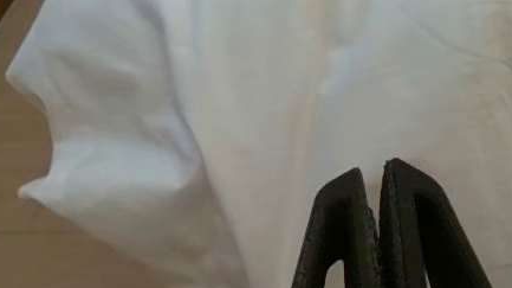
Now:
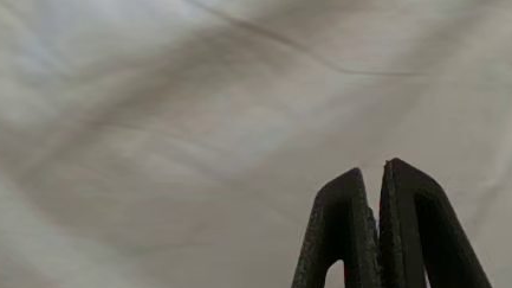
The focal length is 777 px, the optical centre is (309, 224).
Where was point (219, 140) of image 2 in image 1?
out of view
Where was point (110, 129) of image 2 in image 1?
out of view
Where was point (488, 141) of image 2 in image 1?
out of view
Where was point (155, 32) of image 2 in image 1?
out of view
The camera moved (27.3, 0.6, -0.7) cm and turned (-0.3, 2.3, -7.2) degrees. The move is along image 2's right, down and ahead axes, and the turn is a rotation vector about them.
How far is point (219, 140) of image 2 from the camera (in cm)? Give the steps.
Match in image 1: out of view, so can't triangulate
Depth: about 36.7 cm
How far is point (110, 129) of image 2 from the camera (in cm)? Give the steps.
Match in image 1: out of view, so can't triangulate
Depth: about 37.3 cm
